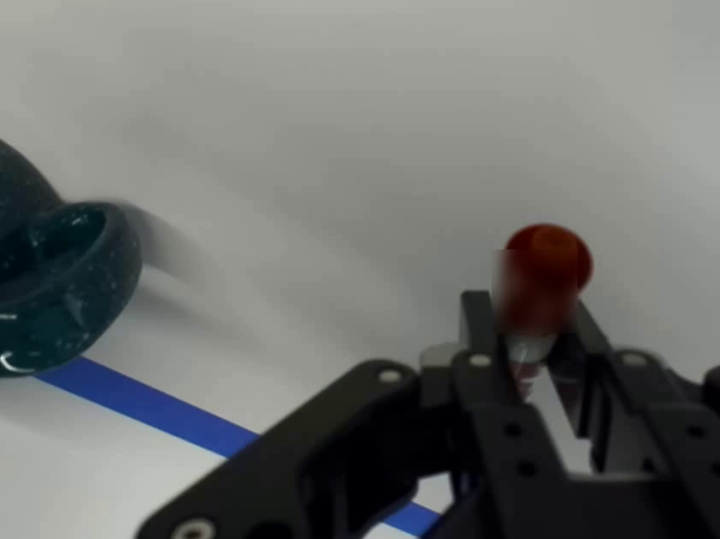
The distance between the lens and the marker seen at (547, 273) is 13 cm.
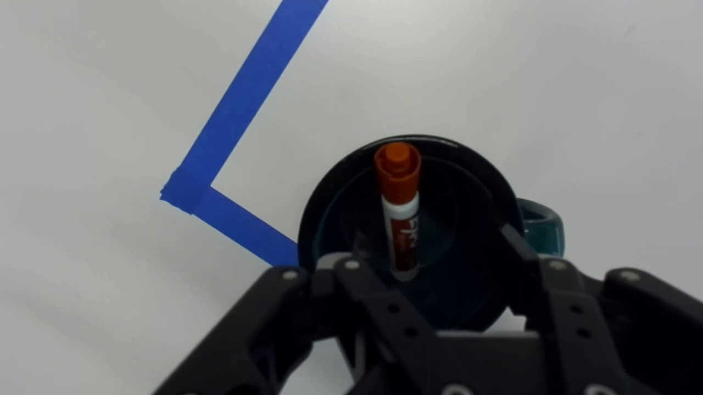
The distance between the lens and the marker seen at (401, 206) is 18 cm.
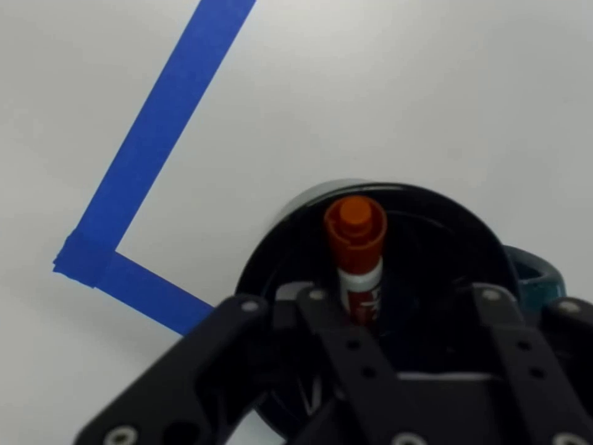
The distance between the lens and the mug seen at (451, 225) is 16 cm.
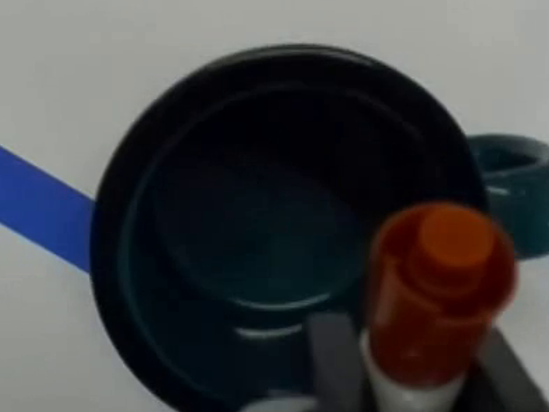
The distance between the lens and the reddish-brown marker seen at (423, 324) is 13 cm.
